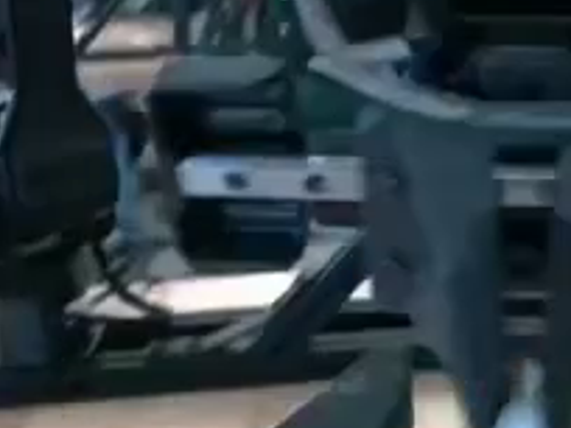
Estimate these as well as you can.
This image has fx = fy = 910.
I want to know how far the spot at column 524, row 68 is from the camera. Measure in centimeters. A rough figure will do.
~20 centimetres
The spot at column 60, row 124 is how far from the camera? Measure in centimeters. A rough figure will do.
~51 centimetres
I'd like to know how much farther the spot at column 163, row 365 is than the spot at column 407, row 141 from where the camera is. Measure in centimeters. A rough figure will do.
~35 centimetres
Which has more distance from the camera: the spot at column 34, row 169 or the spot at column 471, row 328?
the spot at column 34, row 169
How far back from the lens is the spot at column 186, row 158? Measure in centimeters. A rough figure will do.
~23 centimetres
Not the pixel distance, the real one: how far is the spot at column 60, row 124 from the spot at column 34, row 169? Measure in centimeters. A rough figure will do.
~3 centimetres
